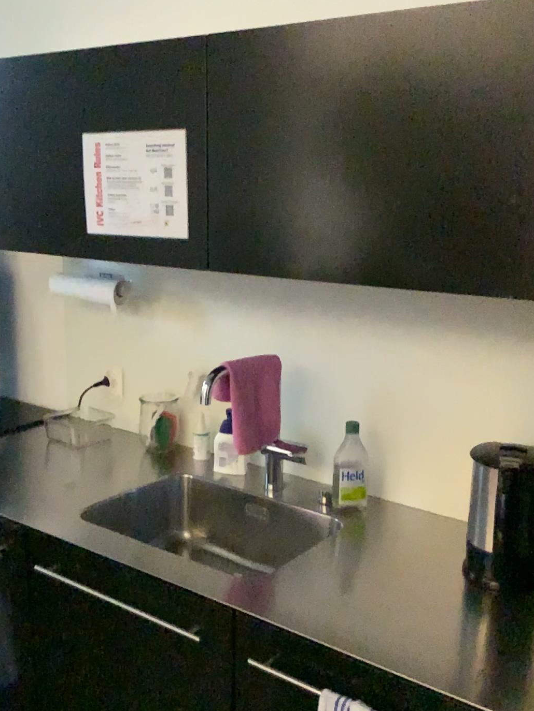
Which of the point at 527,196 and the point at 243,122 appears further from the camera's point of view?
the point at 243,122

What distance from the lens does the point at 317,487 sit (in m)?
1.98

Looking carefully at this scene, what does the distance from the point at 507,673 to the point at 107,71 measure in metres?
1.37

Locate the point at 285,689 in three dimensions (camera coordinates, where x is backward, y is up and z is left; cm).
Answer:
(-136, -55, -3)

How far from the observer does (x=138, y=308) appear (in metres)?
2.29

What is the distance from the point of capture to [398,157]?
1.38 m

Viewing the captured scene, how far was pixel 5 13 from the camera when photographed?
2.41 metres

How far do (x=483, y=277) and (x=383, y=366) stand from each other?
1.87 feet

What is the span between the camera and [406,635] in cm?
133

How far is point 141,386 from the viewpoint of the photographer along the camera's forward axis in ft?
7.62

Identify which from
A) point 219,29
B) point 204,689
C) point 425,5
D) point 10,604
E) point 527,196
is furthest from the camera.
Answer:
point 219,29

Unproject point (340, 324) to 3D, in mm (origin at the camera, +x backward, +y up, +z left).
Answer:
(-1916, 72, -169)

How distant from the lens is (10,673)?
72.5 inches

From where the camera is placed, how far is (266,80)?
1506mm

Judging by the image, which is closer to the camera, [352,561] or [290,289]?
[352,561]

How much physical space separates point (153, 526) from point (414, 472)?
0.64 metres

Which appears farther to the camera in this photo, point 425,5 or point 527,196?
point 425,5

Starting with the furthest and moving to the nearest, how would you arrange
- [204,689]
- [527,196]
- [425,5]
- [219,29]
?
[219,29], [425,5], [204,689], [527,196]

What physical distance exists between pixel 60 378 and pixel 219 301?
69 centimetres

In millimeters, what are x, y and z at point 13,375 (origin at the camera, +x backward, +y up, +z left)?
(-2635, -62, 810)

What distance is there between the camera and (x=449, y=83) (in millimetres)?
1301

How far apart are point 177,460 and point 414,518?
25.6 inches

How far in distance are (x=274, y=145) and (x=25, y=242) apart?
756mm
